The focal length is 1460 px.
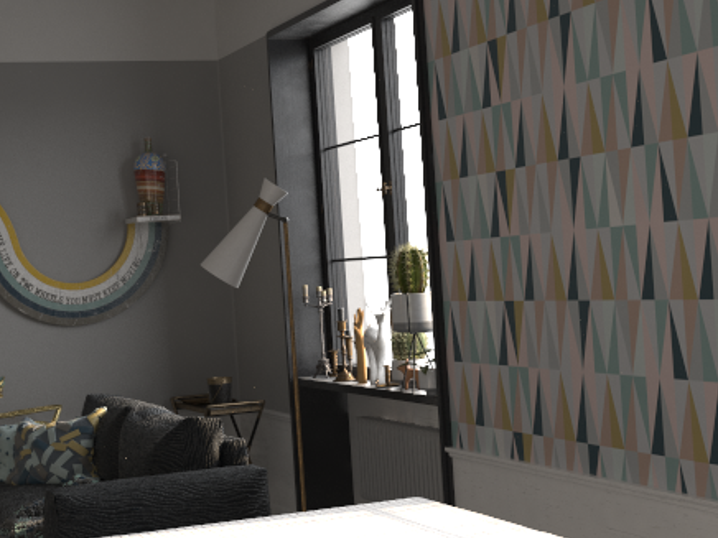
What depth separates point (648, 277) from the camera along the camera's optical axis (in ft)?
15.2

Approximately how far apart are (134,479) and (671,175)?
241 centimetres

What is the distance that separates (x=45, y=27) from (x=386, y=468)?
10.5 feet

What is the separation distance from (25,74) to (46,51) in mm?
181

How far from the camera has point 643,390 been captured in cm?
471

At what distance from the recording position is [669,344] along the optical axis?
456cm

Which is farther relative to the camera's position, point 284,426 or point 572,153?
point 284,426

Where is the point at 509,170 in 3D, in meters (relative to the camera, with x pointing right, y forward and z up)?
(0.56, 5.41, 0.37)

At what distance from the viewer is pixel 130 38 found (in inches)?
328

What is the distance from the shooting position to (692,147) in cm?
439

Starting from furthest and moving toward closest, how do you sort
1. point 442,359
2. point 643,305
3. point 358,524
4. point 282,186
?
point 282,186 → point 442,359 → point 643,305 → point 358,524

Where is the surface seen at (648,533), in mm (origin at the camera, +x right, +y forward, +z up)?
(925, 4723, -850)

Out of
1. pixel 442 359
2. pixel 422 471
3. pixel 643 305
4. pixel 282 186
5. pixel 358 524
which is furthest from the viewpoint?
pixel 282 186

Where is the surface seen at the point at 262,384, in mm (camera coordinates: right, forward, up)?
(-540, 8145, -644)

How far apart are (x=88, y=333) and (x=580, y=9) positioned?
13.8 ft

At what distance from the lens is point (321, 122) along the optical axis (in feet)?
25.1

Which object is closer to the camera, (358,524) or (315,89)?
(358,524)

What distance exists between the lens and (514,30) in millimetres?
5318

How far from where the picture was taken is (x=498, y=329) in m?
5.57

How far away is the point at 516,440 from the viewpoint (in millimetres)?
5494

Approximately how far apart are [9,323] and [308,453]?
184 cm

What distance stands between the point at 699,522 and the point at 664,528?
190mm

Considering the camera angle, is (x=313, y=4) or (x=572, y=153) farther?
(x=313, y=4)
